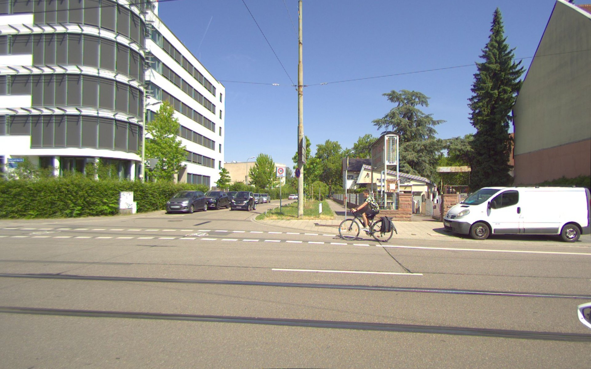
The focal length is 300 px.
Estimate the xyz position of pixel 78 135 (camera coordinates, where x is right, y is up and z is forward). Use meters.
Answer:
(-17.07, 3.82, 23.58)

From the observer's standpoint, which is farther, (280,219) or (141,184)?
(141,184)

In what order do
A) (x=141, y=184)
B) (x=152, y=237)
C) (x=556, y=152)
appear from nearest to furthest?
(x=152, y=237), (x=141, y=184), (x=556, y=152)

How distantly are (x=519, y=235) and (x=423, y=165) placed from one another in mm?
50377

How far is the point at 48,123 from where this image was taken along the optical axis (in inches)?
929

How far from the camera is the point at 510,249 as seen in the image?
8.88 metres

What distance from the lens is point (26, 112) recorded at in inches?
934

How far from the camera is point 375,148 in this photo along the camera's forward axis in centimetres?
1854

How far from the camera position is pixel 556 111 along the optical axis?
24.5 meters

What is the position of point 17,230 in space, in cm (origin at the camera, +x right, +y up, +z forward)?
(-1016, -153, 1099)

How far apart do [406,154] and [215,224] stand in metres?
52.7

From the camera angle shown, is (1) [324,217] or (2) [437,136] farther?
(2) [437,136]

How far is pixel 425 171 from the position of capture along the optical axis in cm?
6070

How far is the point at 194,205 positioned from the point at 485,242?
16.8m

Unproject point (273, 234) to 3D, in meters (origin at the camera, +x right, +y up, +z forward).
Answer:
(-0.87, -1.66, 10.96)

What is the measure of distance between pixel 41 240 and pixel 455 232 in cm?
1479

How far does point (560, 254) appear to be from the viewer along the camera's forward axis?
8173 mm

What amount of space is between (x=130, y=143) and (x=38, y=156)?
6.84 metres

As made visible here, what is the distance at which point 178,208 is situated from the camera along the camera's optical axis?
19.4 metres

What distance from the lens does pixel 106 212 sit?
1751 cm

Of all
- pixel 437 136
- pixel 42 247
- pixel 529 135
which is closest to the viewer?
pixel 42 247

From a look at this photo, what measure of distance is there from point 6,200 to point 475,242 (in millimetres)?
21189
